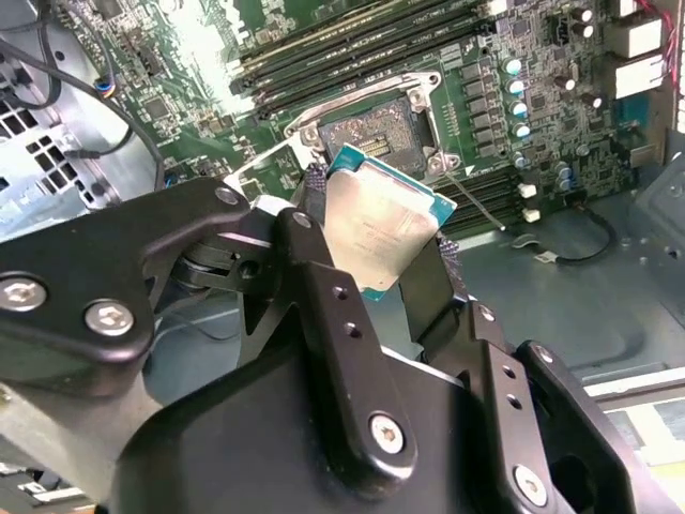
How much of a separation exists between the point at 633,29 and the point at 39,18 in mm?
322

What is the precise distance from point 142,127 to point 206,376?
0.176 metres

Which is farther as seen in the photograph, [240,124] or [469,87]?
[240,124]

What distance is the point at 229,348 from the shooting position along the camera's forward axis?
322mm

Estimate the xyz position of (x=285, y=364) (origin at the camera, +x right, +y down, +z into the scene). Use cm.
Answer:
(-0.9, 1.9, 7.2)

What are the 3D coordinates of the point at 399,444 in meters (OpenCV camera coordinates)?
(0.009, 0.028, 0.061)

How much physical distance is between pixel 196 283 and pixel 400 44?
20.4 cm

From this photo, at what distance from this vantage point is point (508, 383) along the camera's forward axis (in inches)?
3.47

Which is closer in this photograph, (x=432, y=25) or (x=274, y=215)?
(x=274, y=215)

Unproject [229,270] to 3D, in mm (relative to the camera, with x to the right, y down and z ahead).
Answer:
(-27, 4, 104)

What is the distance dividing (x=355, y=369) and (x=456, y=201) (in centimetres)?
25.0

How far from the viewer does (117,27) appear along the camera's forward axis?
9.58 inches

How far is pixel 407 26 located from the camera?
238 mm

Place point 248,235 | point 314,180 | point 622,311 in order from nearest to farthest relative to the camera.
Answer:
point 248,235 → point 314,180 → point 622,311

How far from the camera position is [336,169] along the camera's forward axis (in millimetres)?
138

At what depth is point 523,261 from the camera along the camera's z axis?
28.4 cm

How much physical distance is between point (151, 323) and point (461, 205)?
26.7cm

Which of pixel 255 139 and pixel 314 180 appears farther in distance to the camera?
pixel 255 139

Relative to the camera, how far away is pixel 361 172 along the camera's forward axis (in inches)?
5.44

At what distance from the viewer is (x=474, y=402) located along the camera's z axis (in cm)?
8.5

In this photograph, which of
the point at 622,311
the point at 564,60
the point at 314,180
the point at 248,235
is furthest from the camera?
the point at 564,60

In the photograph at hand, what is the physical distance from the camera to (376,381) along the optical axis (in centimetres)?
7.0

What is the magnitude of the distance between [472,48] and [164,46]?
0.181m
